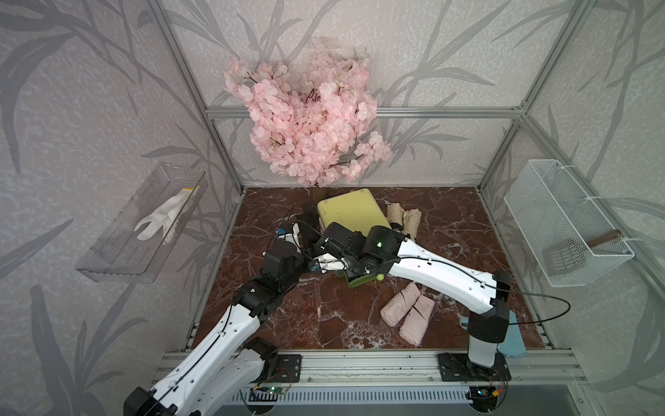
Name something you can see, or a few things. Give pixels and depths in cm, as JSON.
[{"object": "pink cherry blossom tree", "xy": [317, 121], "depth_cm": 71.5}]
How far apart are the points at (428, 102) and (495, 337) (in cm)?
80.4
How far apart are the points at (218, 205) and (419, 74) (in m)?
0.952
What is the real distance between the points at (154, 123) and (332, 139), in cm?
53.3
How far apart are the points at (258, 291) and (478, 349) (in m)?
0.514
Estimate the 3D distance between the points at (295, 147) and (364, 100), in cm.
23.0
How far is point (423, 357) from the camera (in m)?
0.782
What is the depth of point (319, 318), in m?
0.847
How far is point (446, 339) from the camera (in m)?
0.806
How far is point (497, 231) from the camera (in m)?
1.112
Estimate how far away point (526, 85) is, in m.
0.907
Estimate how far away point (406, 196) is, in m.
1.201
